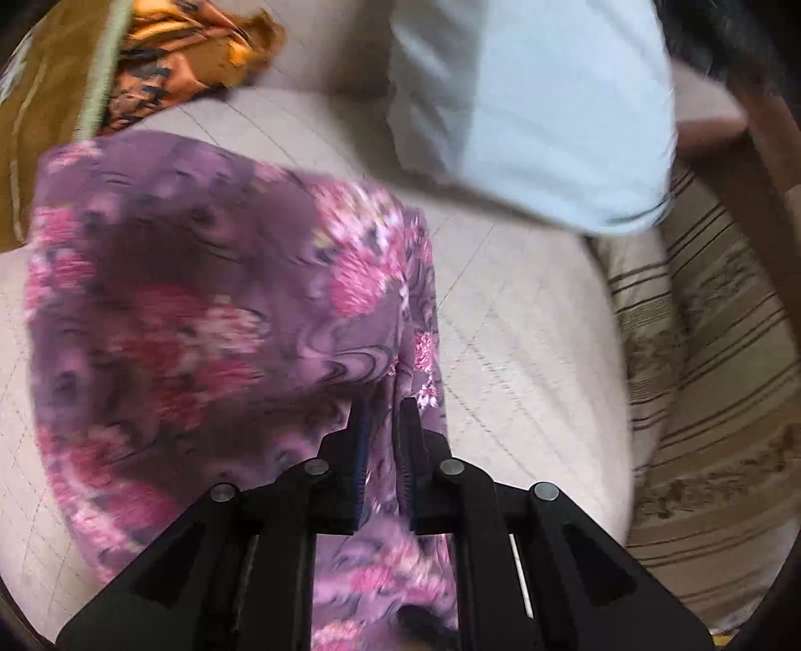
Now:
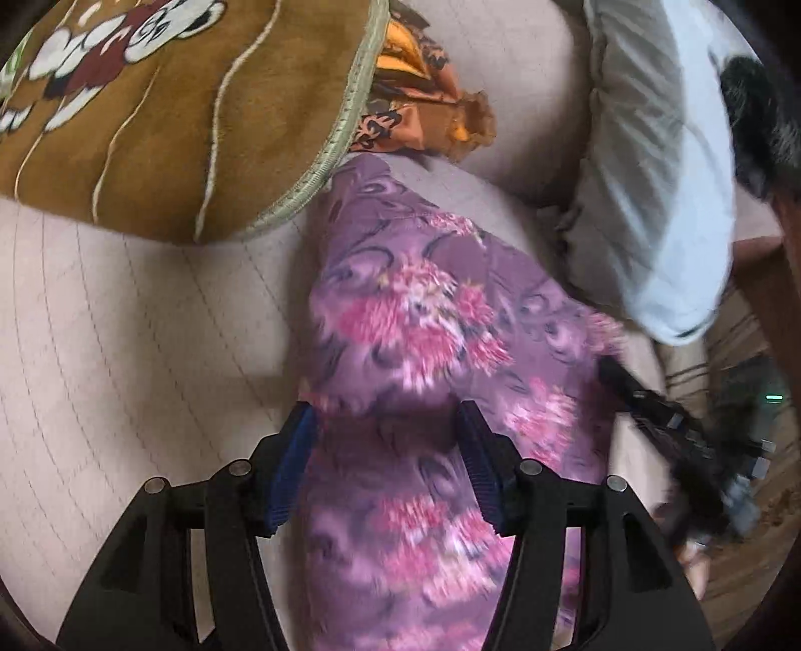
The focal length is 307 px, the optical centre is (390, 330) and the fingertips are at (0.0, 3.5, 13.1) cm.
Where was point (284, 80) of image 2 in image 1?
[49, 102]
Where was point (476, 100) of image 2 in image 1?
[257, 16]
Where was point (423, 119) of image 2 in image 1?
[192, 62]
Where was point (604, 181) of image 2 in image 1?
[402, 38]
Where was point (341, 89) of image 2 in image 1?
[83, 85]
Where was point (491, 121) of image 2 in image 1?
[276, 29]
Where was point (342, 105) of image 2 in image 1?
[84, 97]
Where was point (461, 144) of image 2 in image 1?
[248, 66]
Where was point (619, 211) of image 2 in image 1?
[415, 63]
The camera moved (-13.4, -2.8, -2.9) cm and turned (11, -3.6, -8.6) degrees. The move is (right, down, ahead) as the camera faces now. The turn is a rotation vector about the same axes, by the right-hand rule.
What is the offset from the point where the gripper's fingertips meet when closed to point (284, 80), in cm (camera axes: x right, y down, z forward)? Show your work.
Same point in image 1: (49, 102)
Lens distortion: too large to triangulate
Depth ~ 11.7 cm
Right of the camera ~ -5.7 cm
Down from the camera ~ -13.5 cm
From the fingertips = (right, down, depth) - fingertips = (-5.7, -13.5, 11.7) - (0.0, 3.5, 13.1) = (-5.7, -17.0, -1.4) cm
Between the fingers? no
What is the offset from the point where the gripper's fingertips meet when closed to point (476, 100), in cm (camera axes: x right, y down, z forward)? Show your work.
Same point in image 1: (257, 16)
Lens distortion: too large to triangulate
Depth ~ 20.2 cm
Right of the camera ~ 7.4 cm
Down from the camera ~ -19.8 cm
From the fingertips = (right, down, depth) - fingertips = (7.4, -19.8, 20.2) - (0.0, 3.5, 13.1) = (7.4, -23.3, 7.1) cm
Between the fingers? no
